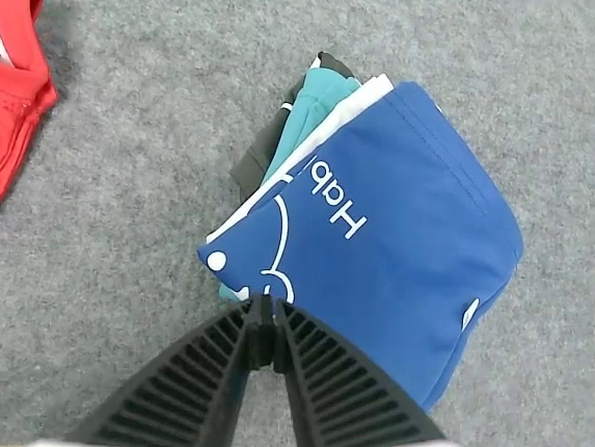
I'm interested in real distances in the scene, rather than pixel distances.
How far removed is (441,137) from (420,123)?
1.7cm

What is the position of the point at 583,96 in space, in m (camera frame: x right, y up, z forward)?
(0.291, 0.130, 0.478)

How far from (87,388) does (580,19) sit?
56.2 centimetres

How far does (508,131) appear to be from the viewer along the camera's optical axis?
0.431 m

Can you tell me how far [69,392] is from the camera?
0.879 feet

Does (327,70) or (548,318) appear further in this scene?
(548,318)

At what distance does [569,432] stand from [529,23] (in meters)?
0.389

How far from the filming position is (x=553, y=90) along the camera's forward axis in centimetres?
46.1

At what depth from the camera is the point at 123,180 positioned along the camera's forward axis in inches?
11.51

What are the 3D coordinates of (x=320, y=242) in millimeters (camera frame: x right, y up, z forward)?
(14, -11, 276)

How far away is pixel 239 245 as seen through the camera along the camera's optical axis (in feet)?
0.862

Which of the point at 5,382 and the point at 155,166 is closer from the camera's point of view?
the point at 5,382

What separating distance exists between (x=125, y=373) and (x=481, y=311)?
0.220m

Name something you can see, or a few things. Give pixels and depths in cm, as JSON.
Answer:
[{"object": "blue shirt", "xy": [397, 243], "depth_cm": 28.7}]

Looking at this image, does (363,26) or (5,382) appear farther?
(363,26)

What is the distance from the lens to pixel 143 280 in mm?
291

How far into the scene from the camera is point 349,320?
264mm

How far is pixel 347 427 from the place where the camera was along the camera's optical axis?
8.4 centimetres
